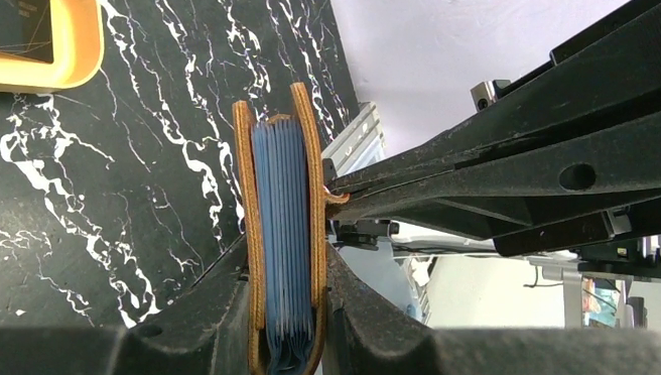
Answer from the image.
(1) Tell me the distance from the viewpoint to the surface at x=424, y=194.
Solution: 15.1cm
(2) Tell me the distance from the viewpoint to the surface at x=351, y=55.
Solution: 75.0cm
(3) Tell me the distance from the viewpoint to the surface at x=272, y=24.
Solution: 57.0cm
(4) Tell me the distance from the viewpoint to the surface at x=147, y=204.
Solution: 40.5cm
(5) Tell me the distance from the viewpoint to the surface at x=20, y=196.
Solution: 30.8cm
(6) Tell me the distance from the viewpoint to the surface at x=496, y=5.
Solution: 62.7cm
